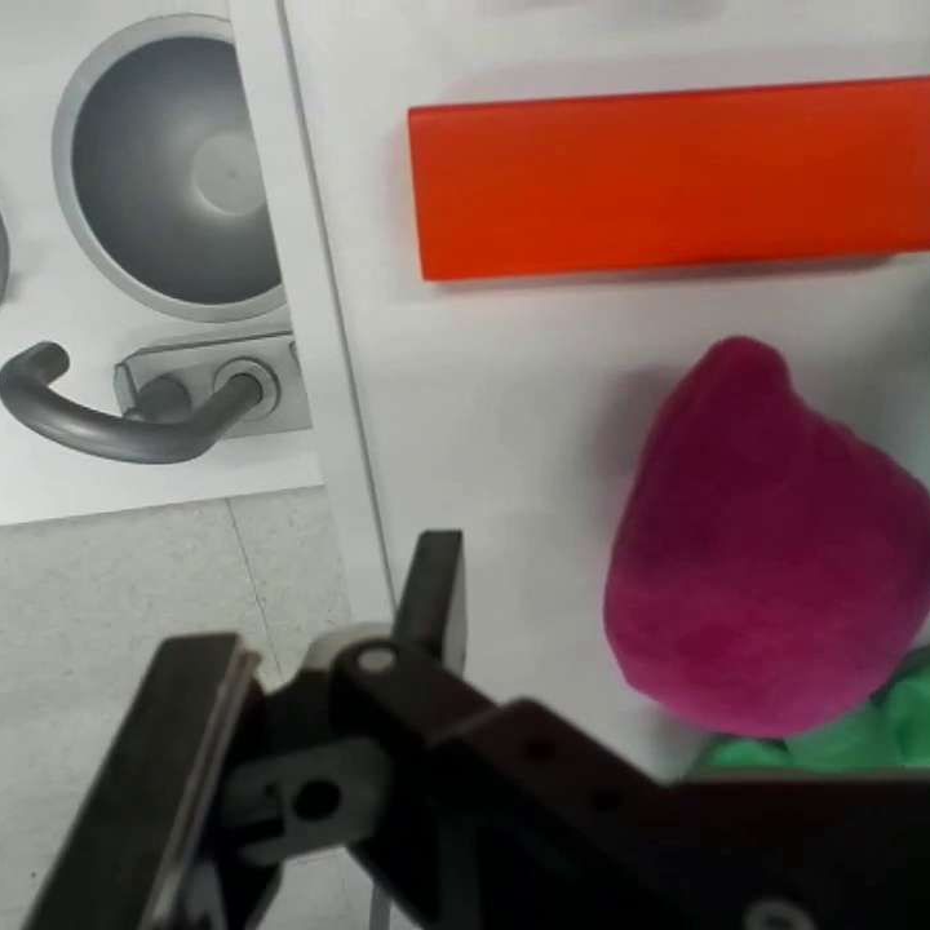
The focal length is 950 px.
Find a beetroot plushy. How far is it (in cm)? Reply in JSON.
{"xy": [774, 554], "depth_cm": 15.5}
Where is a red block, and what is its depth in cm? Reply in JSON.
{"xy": [680, 178], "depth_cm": 16.4}
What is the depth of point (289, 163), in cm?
16.8
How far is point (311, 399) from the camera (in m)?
0.180
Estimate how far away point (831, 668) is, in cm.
16.0
